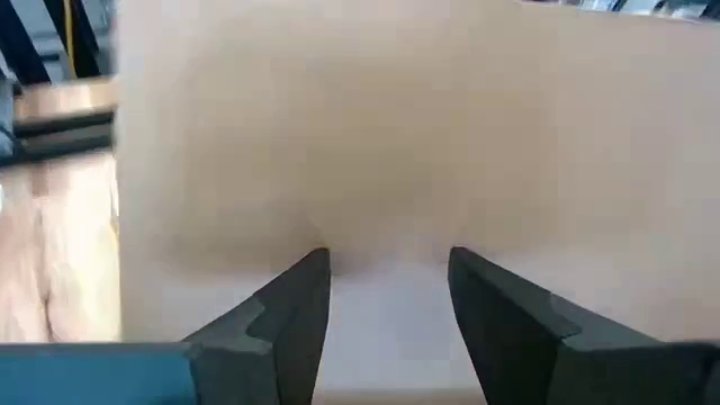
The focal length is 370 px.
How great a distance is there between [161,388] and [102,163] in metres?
0.605

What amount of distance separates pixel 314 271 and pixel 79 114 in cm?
61.7

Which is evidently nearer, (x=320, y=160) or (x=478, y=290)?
(x=478, y=290)

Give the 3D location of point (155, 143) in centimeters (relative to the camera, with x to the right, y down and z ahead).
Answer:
(-5.9, -1.8, 10.5)

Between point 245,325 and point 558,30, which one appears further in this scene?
point 558,30

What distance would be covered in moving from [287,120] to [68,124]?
57.7 centimetres

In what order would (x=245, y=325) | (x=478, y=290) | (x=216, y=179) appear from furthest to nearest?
(x=216, y=179)
(x=478, y=290)
(x=245, y=325)

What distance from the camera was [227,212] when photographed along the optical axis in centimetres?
11.4

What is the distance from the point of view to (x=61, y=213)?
18.00 inches

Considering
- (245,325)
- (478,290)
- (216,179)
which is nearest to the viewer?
(245,325)

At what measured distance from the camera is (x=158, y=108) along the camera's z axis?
103 millimetres

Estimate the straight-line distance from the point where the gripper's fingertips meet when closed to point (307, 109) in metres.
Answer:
0.054

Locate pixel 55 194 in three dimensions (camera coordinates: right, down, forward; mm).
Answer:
(-399, -13, 474)

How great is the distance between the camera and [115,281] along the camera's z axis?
41.3 cm

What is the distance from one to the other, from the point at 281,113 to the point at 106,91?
0.612 meters

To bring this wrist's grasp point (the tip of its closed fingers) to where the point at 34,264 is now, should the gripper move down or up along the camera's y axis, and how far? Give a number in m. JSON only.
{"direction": "down", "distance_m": 0.050}

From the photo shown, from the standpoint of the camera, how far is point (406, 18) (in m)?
0.107

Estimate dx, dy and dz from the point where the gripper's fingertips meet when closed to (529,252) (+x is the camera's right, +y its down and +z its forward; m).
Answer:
(0.055, 0.000, 0.031)

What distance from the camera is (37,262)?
1.351ft

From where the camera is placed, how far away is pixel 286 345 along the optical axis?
0.201 feet

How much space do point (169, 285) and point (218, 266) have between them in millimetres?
17

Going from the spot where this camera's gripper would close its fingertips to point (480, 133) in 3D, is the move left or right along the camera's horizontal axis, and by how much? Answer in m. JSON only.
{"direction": "right", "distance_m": 0.030}

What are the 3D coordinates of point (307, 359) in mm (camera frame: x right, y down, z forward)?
(-11, 33, 77)

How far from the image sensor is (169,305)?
0.389 ft

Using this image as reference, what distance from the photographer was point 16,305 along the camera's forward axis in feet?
1.242

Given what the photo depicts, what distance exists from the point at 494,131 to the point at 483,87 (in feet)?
0.050
